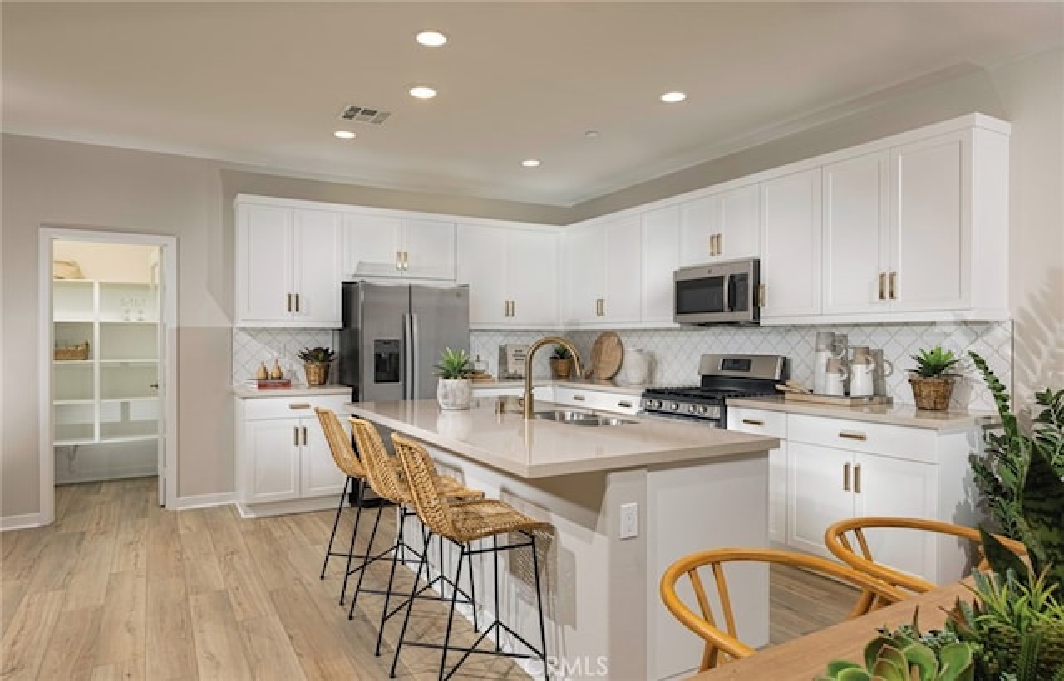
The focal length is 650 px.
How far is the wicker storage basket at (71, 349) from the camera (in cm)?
592.6
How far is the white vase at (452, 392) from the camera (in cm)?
328.1
